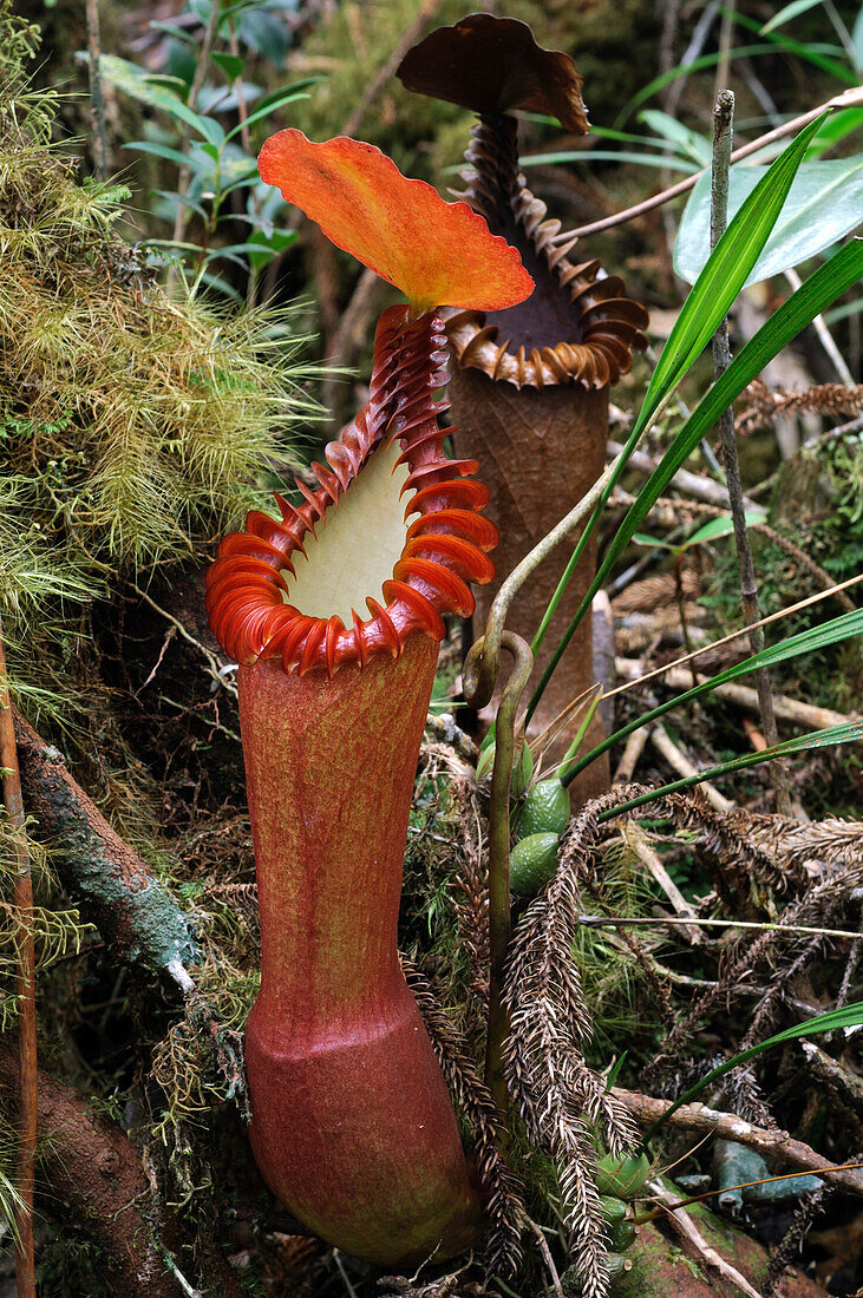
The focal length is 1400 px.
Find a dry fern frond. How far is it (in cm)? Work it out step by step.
Pixel: (481, 1121)
Opposite edges: (403, 956), (514, 1274)
Size in the image = sqrt((514 - 403)^2 + (1274 - 956)^2) = 337 px
Actual size ≈ 7.8 cm
Distance from the camera = focal length * actual size / size in the image = 1400 * 7.8 / 337 = 32.4 cm
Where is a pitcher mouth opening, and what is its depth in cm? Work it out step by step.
Pixel: (363, 530)
Opposite edges: (282, 664), (445, 338)
Size in the image = sqrt((445 - 282)^2 + (664 - 338)^2) = 364 px
Actual size ≈ 8.4 cm
Distance from the camera = focal length * actual size / size in the image = 1400 * 8.4 / 364 = 32.3 cm
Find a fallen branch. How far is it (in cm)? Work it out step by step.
Pixel: (103, 866)
Opposite edges: (14, 718), (188, 988)
Size in the image = sqrt((188 - 14)^2 + (988 - 718)^2) = 321 px
Actual size ≈ 7.6 cm
Distance from the camera = focal length * actual size / size in the image = 1400 * 7.6 / 321 = 33.1 cm
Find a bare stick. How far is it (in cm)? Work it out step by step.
Pixel: (731, 443)
Opposite edges: (720, 94), (783, 812)
Size in the image = sqrt((783 - 720)^2 + (812 - 94)^2) = 721 px
Actual size ≈ 18.5 cm
Distance from the camera = focal length * actual size / size in the image = 1400 * 18.5 / 721 = 35.9 cm
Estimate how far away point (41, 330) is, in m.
0.361
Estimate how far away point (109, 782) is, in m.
0.367
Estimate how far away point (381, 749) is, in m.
0.300
